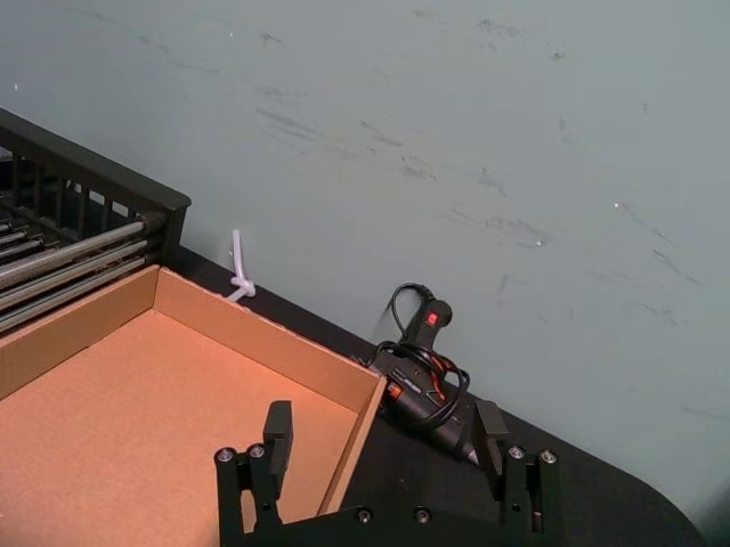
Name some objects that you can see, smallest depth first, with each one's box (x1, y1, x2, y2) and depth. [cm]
- cardboard box: [0, 267, 383, 547], 27.5 cm
- black heat gun: [370, 284, 479, 465], 34.0 cm
- black rack with metal rods: [0, 108, 190, 335], 38.7 cm
- white plastic tube: [228, 229, 256, 302], 41.8 cm

